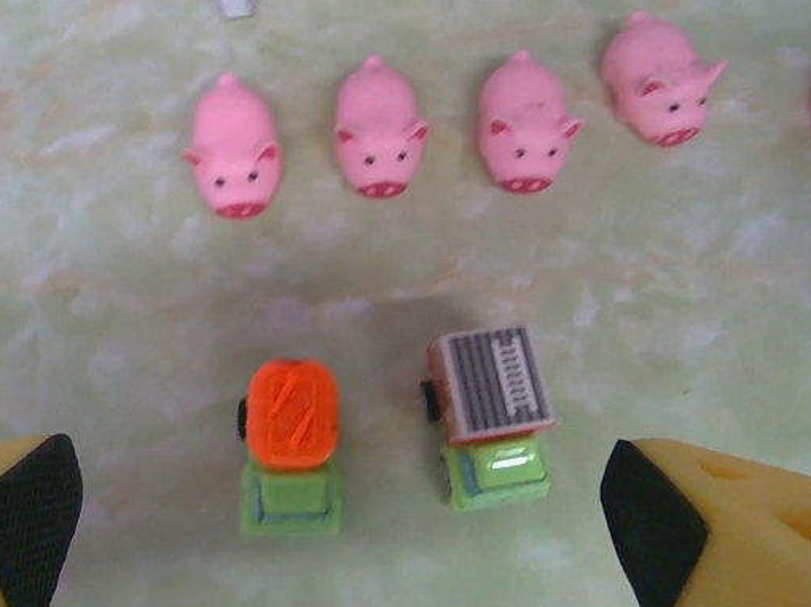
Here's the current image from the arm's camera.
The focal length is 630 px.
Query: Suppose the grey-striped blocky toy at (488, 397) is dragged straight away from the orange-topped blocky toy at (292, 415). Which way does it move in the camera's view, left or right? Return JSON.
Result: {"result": "right"}
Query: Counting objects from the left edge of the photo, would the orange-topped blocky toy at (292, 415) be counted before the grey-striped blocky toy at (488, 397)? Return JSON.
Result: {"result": "yes"}
